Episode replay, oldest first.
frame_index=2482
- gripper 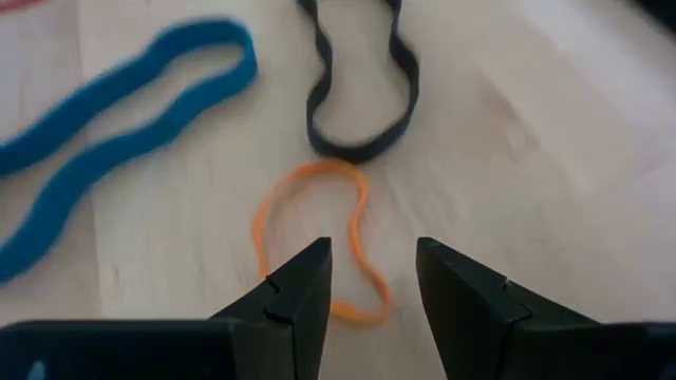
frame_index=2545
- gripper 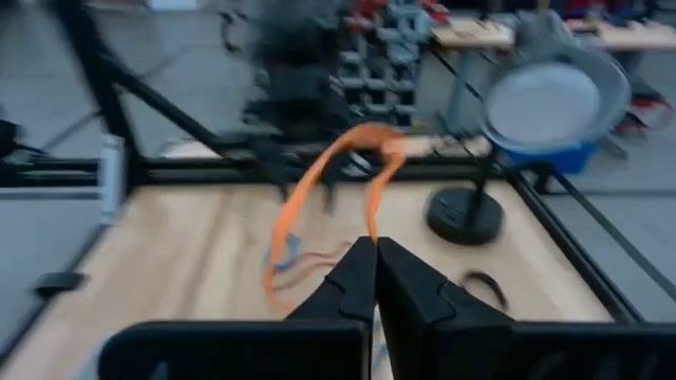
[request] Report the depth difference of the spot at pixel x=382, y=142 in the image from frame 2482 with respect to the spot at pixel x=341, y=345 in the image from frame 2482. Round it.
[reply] Around 3 centimetres deeper.
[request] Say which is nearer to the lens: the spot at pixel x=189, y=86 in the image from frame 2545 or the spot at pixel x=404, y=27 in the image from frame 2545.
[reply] That's the spot at pixel x=404, y=27 in the image from frame 2545.
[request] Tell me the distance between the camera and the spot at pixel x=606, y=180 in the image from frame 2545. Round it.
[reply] The depth is 207 centimetres.
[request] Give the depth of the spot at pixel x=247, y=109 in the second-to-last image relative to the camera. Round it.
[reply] It's about 17 centimetres away.
